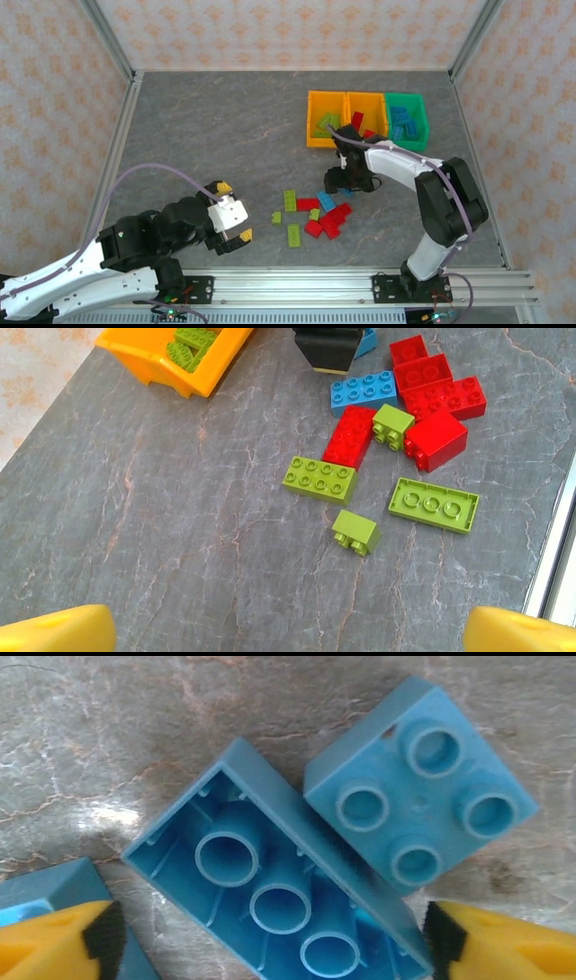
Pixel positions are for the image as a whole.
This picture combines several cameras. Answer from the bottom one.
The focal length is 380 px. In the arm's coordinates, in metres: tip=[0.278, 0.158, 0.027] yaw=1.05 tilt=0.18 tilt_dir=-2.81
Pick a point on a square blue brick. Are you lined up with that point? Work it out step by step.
Square blue brick: at (420, 797)
Going straight down, the gripper lands at: (273, 918)
Error right in the image ≈ 0.029 m
Error up in the image ≈ 0.036 m
Image right, in the arm's axes = (cos(yaw), sin(yaw)) = (cos(1.05), sin(1.05)) = (0.498, 0.867)
Image up, in the arm's axes = (-sin(yaw), cos(yaw)) = (-0.867, 0.498)
Move = error right × image right + error up × image up = 0.029 × (0.498, 0.867) + 0.036 × (-0.867, 0.498) = (-0.017, 0.043) m
Target = tip + move = (0.278, 0.158) + (-0.017, 0.043) = (0.261, 0.201) m
Length of the move = √((-0.017)² + 0.043²) = 0.046 m
Lined up (within 0.02 m)? 0.046 ≥ 0.02, so no
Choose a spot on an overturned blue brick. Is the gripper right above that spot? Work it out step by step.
Overturned blue brick: at (278, 900)
Going straight down, the gripper lands at: (273, 918)
Error right in the image ≈ 0.002 m
Error up in the image ≈ 0.009 m
Image right, in the arm's axes = (cos(yaw), sin(yaw)) = (cos(1.05), sin(1.05)) = (0.498, 0.867)
Image up, in the arm's axes = (-sin(yaw), cos(yaw)) = (-0.867, 0.498)
Move = error right × image right + error up × image up = 0.002 × (0.498, 0.867) + 0.009 × (-0.867, 0.498) = (-0.007, 0.006) m
Target = tip + move = (0.278, 0.158) + (-0.007, 0.006) = (0.271, 0.164) m
Length of the move = √((-0.007)² + 0.006²) = 0.009 m
Lined up (within 0.02 m)? 0.009 < 0.02, so yes
